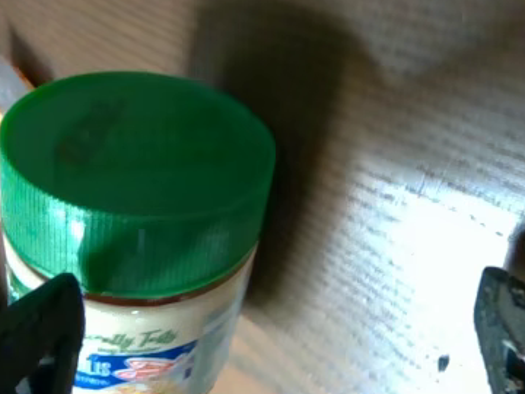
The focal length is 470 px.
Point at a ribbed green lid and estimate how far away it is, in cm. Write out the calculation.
Position in the image: (137, 155)
Endpoints: (1, 178), (267, 192)
Size in pixels = √((267 − 1)² + (192 − 178)²) = 266 px
Physical size ≈ 5.8 cm
Depth = focal length × physical size ÷ size in pixels = 470 × 5.8 ÷ 266 = 10.2 cm
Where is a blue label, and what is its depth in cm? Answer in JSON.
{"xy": [108, 369], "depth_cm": 11.0}
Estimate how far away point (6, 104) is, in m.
0.220
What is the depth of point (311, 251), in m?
0.138
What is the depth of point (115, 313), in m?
0.102
